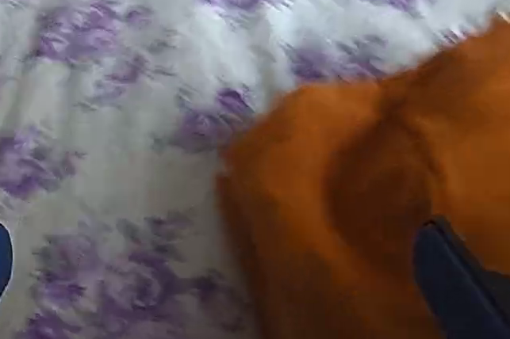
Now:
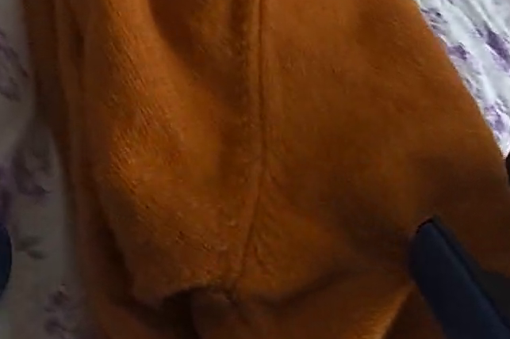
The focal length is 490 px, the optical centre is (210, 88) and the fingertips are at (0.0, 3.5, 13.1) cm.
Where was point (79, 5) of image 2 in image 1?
[281, 262]
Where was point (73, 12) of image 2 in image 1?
[272, 265]
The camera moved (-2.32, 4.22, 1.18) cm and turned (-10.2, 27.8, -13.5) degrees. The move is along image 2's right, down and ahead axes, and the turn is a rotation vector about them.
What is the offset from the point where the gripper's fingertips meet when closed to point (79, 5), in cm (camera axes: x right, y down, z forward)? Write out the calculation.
In image 1: (281, 262)
Lens distortion: too large to triangulate
Depth by eye: about 12.2 cm
Right of the camera = (x - centre x) * depth / focal length = (79 - 210) * 12.2 / 490 = -3.3 cm
Down from the camera = (y - centre y) * depth / focal length = (5 - 88) * 12.2 / 490 = -2.1 cm
From the fingertips = (right, down, depth) - fingertips = (-3.3, -2.1, 12.2) - (0.0, 3.5, 13.1) = (-3.3, -5.6, -0.9) cm
Is that point where the fingertips would close? no
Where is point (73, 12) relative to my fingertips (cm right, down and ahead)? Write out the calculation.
In image 1: (272, 265)
Lens distortion: too large to triangulate
Depth by eye: about 12.6 cm
Right of the camera: about -3.7 cm
Down from the camera: about -2.0 cm
From the fingertips = (right, down, depth) - fingertips = (-3.7, -2.0, 12.6) - (0.0, 3.5, 13.1) = (-3.7, -5.5, -0.5) cm
Is that point where the fingertips would close? no
